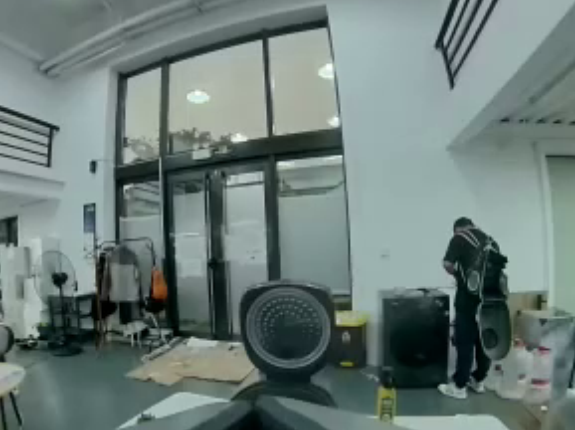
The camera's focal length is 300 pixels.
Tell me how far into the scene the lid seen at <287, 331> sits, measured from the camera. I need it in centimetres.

80.6 centimetres

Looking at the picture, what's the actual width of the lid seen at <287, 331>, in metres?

0.252 metres

